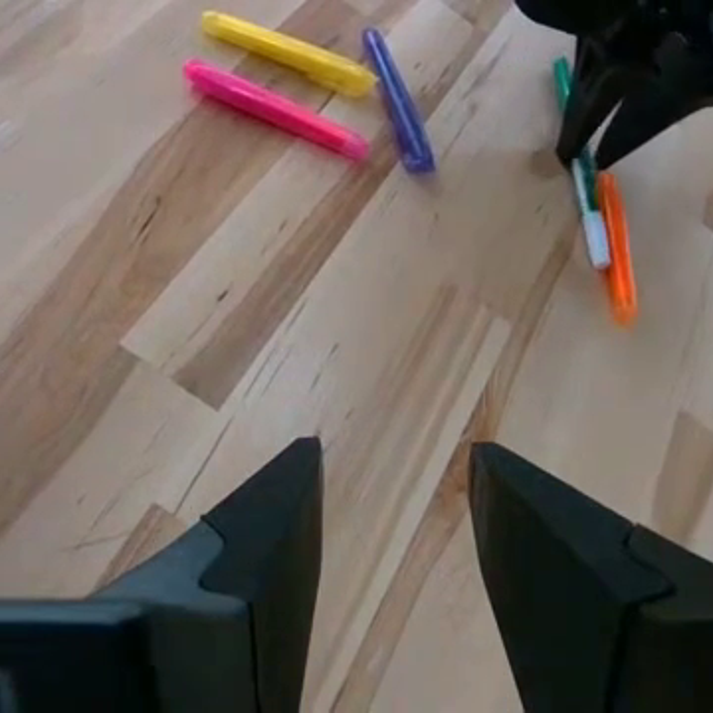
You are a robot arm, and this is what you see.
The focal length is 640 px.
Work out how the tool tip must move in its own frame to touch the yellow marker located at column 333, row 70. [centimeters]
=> left: 1.9 / up: 8.3 / forward: 24.3
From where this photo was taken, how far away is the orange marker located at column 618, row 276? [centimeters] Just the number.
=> 32.4
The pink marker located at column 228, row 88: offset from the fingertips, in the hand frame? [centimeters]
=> left: 6.4 / up: 7.3 / forward: 21.2
